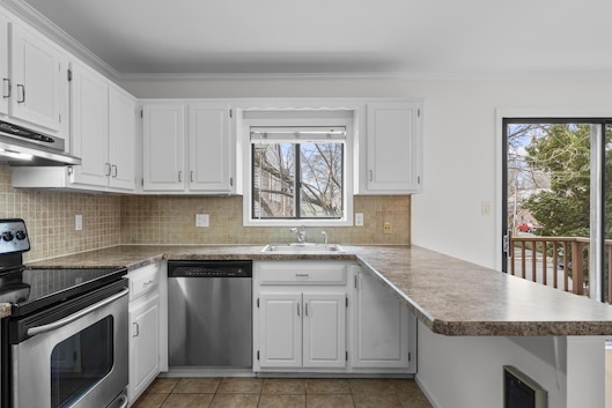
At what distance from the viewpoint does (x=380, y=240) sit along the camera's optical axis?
3.32m

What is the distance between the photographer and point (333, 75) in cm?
329

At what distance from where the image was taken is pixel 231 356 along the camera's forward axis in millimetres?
2650

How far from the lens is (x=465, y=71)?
3328mm

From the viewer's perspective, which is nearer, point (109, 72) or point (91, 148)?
point (91, 148)

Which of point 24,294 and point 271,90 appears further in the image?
point 271,90

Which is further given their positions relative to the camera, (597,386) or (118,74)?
(118,74)

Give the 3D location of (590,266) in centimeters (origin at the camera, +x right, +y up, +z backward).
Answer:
(262, -58, -347)

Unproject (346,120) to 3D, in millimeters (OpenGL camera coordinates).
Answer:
(360, 743, -3346)

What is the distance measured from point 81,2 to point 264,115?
5.06ft

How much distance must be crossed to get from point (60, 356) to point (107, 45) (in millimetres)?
2255

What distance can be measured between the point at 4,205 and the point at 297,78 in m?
2.33

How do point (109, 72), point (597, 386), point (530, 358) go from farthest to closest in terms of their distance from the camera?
point (109, 72) → point (530, 358) → point (597, 386)

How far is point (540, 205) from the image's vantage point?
3.49 m

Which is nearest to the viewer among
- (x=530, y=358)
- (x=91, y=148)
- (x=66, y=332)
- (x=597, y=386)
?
(x=597, y=386)

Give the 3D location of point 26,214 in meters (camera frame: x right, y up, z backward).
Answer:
(-1.67, -0.06, -2.16)

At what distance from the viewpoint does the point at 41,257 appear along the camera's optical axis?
2.27 metres

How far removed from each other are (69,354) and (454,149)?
317 cm

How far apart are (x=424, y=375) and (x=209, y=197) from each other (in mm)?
2212

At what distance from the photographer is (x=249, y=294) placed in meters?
2.66

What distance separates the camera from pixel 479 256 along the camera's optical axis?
3.35 metres

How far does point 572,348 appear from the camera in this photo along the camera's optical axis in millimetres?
1065

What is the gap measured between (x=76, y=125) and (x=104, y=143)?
31 centimetres
